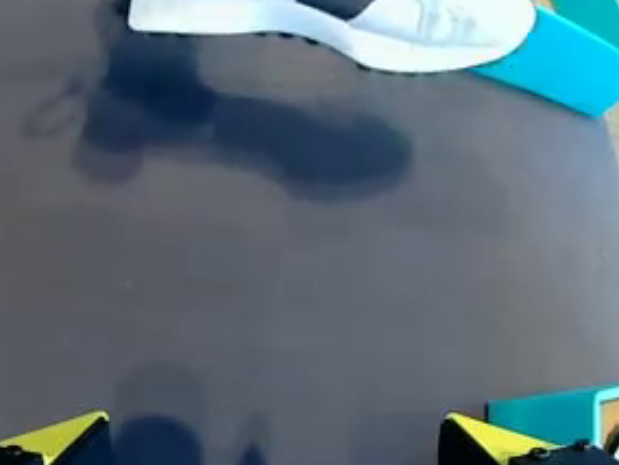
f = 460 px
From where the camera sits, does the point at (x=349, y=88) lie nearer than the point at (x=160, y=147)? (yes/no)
No
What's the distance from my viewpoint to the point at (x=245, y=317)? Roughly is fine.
Approximately 372 millimetres
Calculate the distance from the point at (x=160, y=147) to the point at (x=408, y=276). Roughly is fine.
Approximately 261 millimetres
